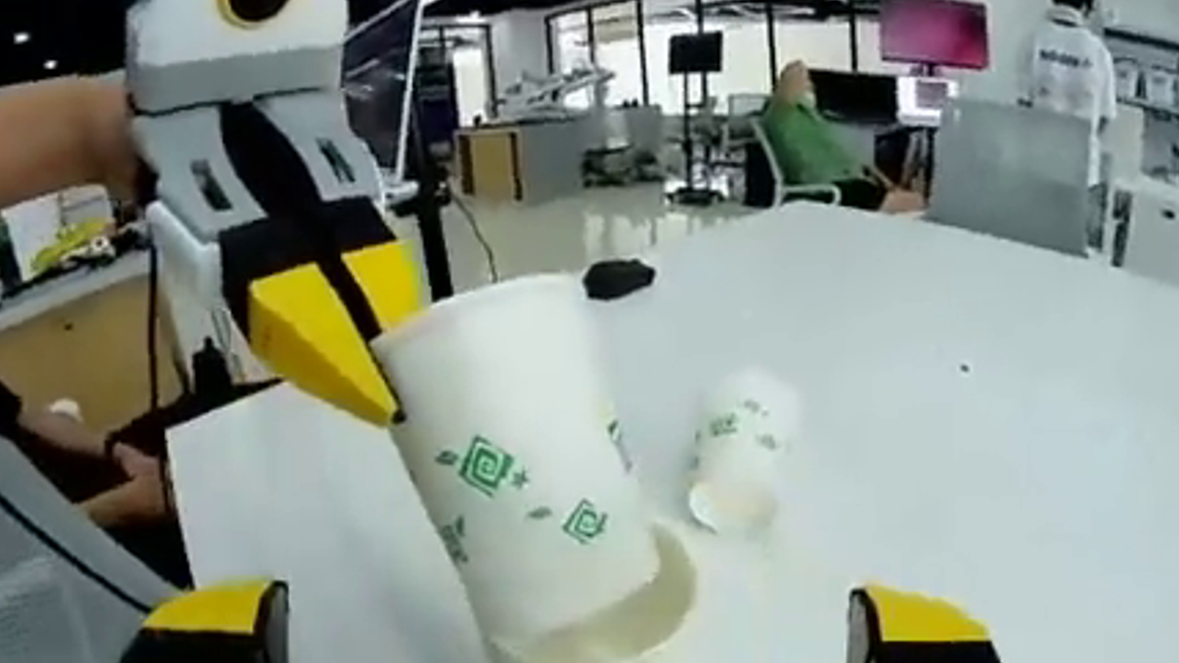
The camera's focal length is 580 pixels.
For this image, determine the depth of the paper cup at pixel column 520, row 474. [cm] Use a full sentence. The image puts the paper cup at pixel column 520, row 474 at a depth of 13.6 cm.
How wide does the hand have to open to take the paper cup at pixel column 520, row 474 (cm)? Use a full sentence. The real width of the paper cup at pixel column 520, row 474 is roughly 5.4 cm.
